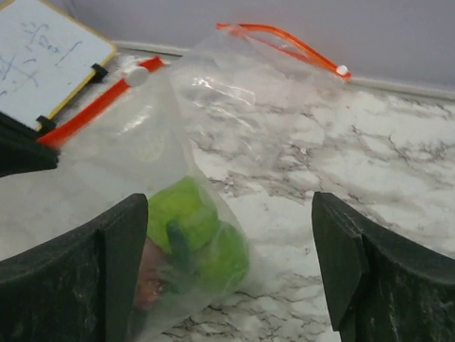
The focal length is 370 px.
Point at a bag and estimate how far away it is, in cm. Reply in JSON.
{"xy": [243, 84], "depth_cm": 63.9}
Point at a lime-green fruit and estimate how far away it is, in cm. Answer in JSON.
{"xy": [216, 274], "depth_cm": 33.2}
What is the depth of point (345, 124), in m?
0.541
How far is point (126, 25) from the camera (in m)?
0.771
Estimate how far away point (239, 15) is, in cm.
62.5
